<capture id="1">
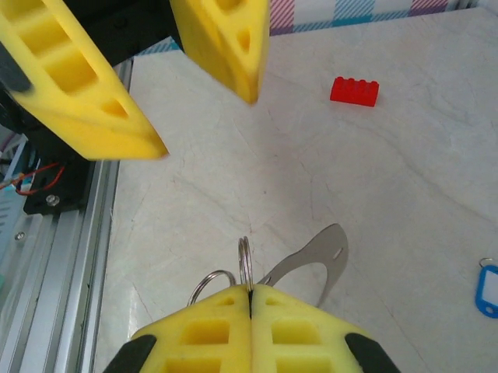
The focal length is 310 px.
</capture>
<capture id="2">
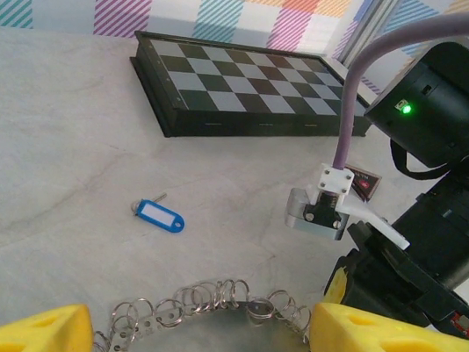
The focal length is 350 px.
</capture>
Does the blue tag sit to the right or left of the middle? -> left
